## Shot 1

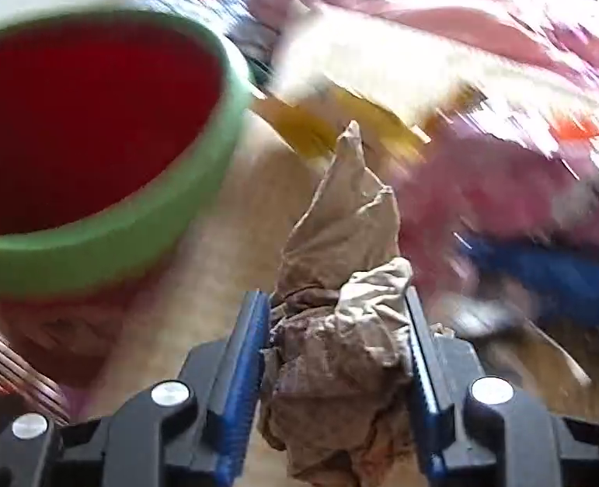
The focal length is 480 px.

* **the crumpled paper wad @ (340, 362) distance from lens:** 9.5 centimetres
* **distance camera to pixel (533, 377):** 22.0 centimetres
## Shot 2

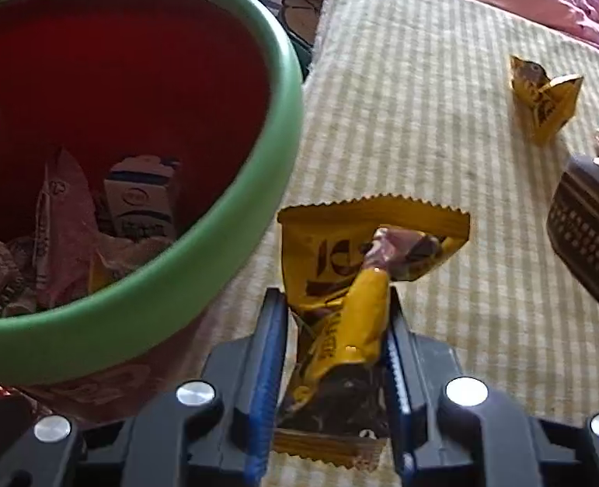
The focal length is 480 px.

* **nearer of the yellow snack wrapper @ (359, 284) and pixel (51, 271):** the yellow snack wrapper @ (359, 284)
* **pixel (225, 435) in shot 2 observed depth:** 7.6 centimetres
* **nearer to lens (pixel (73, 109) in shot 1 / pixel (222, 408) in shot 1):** pixel (222, 408) in shot 1
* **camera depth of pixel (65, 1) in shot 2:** 24.9 centimetres
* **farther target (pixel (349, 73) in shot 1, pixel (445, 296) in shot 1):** pixel (349, 73) in shot 1
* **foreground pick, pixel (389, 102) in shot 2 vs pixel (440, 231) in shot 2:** pixel (440, 231) in shot 2
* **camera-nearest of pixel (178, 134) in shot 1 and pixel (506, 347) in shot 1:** pixel (506, 347) in shot 1
